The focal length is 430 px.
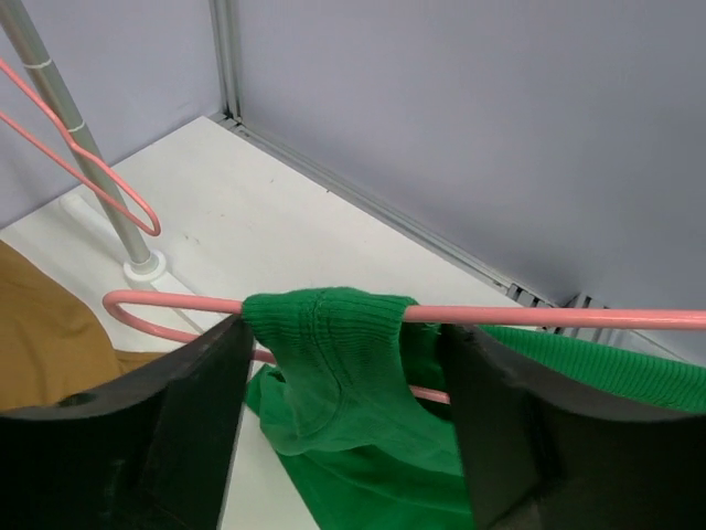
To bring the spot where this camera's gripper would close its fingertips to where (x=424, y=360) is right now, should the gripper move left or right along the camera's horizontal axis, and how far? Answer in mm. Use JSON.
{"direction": "right", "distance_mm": 28}

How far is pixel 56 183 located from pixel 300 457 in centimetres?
55.3

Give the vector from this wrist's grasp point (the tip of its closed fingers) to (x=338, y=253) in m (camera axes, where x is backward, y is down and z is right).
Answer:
(-0.521, -0.044, -0.024)

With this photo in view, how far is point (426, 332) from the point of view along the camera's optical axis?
0.15 meters

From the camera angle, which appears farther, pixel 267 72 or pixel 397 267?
pixel 267 72

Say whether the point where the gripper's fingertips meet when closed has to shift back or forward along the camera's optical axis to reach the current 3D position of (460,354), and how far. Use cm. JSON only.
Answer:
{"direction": "back", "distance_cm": 2.2}

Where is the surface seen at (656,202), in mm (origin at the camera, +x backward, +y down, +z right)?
(-526, -82, 374)

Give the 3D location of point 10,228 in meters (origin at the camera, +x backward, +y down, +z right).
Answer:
(-0.621, -0.060, -0.503)

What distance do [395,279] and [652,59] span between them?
40.1cm

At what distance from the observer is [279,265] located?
0.64m

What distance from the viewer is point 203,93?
80.7cm

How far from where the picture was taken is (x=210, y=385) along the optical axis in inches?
4.19

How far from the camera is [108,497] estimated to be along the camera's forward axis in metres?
0.07

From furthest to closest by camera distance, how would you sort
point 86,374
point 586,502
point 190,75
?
point 190,75, point 86,374, point 586,502

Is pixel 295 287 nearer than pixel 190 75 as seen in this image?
Yes

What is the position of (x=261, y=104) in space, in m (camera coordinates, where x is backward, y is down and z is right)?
(-0.824, -0.317, -0.178)

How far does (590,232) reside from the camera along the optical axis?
604mm

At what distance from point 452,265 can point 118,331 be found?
0.49m

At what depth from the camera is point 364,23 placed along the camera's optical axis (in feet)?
1.97

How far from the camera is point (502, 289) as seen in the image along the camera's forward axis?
690mm

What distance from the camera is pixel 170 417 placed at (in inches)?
3.28

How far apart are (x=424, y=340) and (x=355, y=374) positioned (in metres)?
0.03

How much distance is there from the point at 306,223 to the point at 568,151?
39.1cm

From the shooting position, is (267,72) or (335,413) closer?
(335,413)

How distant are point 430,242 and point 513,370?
25.76 inches

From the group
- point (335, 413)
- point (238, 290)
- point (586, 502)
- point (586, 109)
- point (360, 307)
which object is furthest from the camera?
point (238, 290)

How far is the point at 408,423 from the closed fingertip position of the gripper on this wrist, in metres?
0.06
